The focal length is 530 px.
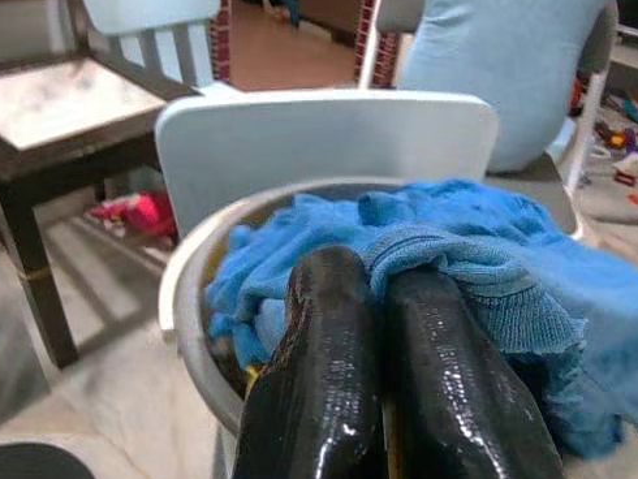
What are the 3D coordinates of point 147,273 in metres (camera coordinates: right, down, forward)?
(-0.409, 0.084, 1.259)

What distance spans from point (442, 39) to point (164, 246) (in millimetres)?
832

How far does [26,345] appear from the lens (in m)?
1.062

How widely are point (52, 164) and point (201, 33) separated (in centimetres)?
73.4

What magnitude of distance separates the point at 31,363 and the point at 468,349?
115.0 cm

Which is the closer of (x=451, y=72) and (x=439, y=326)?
(x=439, y=326)

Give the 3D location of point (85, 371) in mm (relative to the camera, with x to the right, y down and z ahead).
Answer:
(-456, 259, 1027)

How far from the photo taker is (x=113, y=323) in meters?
1.128

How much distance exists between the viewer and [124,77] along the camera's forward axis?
3.469ft

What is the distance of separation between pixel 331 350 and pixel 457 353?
0.016 metres

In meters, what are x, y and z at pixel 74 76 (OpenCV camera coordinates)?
(-0.481, -0.322, 1.042)

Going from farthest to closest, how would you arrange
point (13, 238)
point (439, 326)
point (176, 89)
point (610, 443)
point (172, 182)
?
1. point (176, 89)
2. point (13, 238)
3. point (172, 182)
4. point (610, 443)
5. point (439, 326)

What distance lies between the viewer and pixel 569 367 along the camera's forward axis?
0.366ft

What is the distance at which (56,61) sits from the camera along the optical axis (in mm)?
1080

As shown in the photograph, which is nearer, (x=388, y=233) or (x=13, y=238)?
(x=388, y=233)

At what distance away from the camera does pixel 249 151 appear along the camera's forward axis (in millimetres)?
545

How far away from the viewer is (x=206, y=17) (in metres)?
1.366

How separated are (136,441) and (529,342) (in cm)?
96.9

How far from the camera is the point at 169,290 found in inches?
16.29

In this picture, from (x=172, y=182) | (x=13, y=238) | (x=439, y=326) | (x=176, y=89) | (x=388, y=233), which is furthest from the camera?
(x=176, y=89)

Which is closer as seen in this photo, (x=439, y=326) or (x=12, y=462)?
(x=439, y=326)

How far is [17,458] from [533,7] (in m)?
1.146

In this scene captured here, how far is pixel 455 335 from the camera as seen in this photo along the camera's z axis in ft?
0.220
